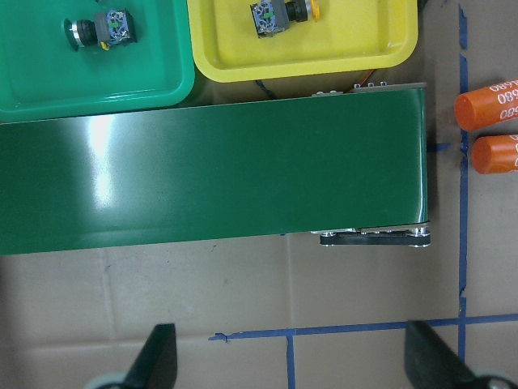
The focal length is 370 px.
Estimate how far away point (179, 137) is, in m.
0.410
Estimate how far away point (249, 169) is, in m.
0.415
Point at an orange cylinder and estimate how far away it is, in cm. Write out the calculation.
Pixel: (494, 153)
Edges: (494, 136), (495, 173)
Span in pixels = sqrt((495 - 494)^2 + (173 - 136)^2) = 37 px
True span ≈ 4.5 cm
Depth = focal length * true span / span in pixels = 370 * 4.5 / 37 = 45.0 cm
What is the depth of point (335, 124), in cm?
40.8
